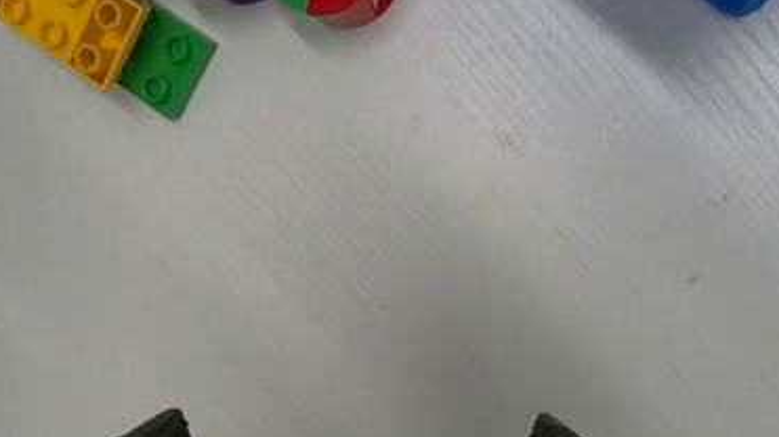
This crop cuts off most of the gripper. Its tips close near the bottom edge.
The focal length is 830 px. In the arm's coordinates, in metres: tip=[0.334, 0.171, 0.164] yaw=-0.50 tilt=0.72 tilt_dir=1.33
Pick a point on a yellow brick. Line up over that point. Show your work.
Yellow brick: at (76, 13)
Where the gripper would land: (467, 305)
Error right in the picture ≈ -0.130 m
Error up in the picture ≈ 0.099 m
Picture right, in the arm's axes = (cos(yaw), sin(yaw)) = (cos(-0.50), sin(-0.50)) = (0.878, -0.479)
Picture up, in the arm's axes = (-sin(yaw), cos(yaw)) = (0.479, 0.878)
Move = error right · picture right + error up · picture up = -0.130 · (0.878, -0.479) + 0.099 · (0.479, 0.878) = (-0.067, 0.149) m
New position = tip + move = (0.334, 0.171) + (-0.067, 0.149) = (0.267, 0.320) m
Length of the move = √((-0.067)² + 0.149²) = 0.163 m
Lined up before moving (within 0.02 m)? 0.163 ≥ 0.02, so no
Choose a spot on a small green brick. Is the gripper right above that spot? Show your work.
Small green brick: at (169, 59)
Where the gripper would land: (467, 305)
Error right in the picture ≈ -0.105 m
Error up in the picture ≈ 0.085 m
Picture right, in the arm's axes = (cos(yaw), sin(yaw)) = (cos(-0.50), sin(-0.50)) = (0.878, -0.479)
Picture up, in the arm's axes = (-sin(yaw), cos(yaw)) = (0.479, 0.878)
Move = error right · picture right + error up · picture up = -0.105 · (0.878, -0.479) + 0.085 · (0.479, 0.878) = (-0.051, 0.125) m
New position = tip + move = (0.334, 0.171) + (-0.051, 0.125) = (0.283, 0.296) m
Length of the move = √((-0.051)² + 0.125²) = 0.135 m
Lined up (within 0.02 m)? 0.135 ≥ 0.02, so no
